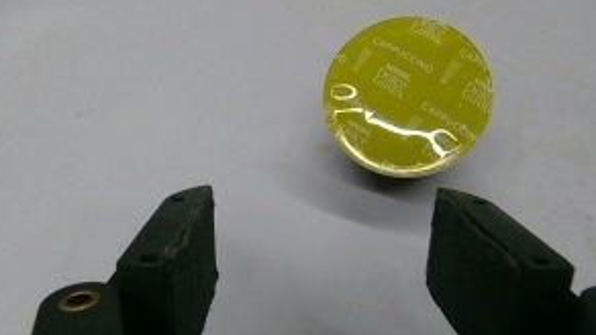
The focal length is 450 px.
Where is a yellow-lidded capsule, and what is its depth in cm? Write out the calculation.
Position in the image: (409, 92)
Endpoints: (339, 141), (477, 49)
Size in pixels = √((477 − 339)² + (141 − 49)²) = 166 px
Physical size ≈ 5.2 cm
Depth = focal length × physical size ÷ size in pixels = 450 × 5.2 ÷ 166 = 14.1 cm
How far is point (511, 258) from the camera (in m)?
0.073
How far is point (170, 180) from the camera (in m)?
0.173
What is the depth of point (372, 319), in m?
0.135
